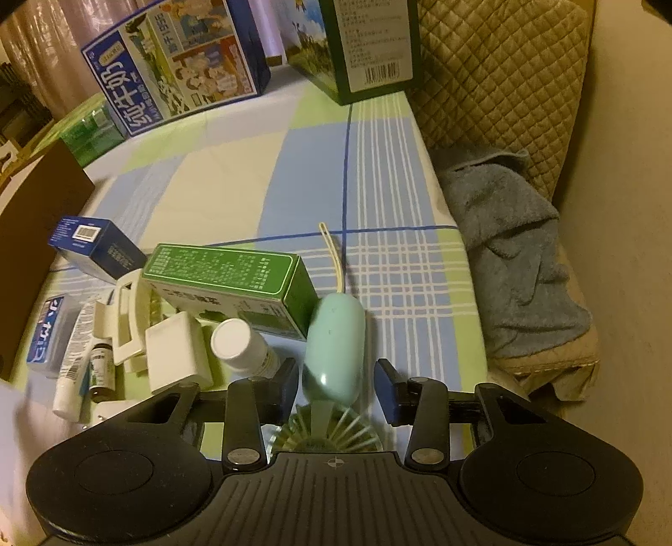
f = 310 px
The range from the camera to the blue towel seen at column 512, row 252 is 0.496 m.
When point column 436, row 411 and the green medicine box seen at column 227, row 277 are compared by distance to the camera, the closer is point column 436, row 411.
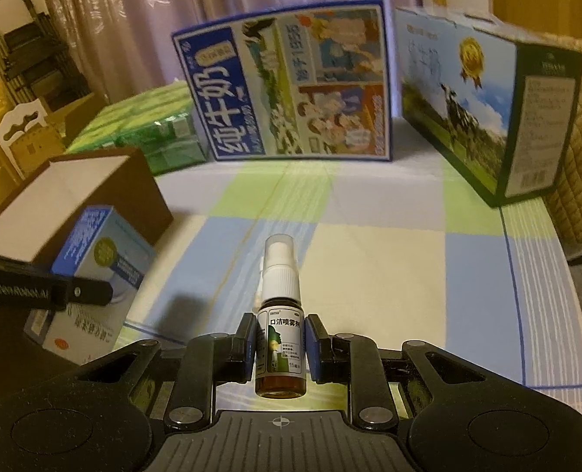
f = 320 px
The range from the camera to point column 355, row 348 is 0.088 m.
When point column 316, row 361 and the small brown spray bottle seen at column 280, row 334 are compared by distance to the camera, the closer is point column 316, row 361.
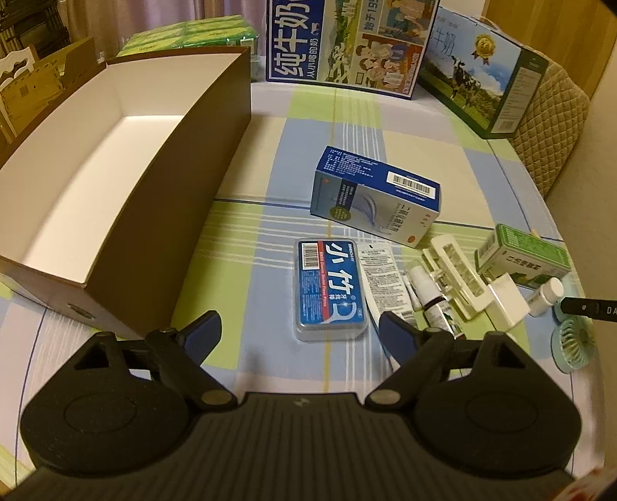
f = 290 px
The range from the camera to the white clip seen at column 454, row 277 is 0.238 m.
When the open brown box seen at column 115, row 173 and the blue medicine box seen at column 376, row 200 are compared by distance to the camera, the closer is the blue medicine box.
